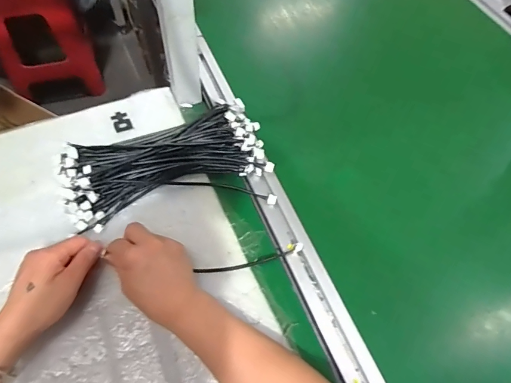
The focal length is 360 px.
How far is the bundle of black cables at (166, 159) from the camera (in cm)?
48.8
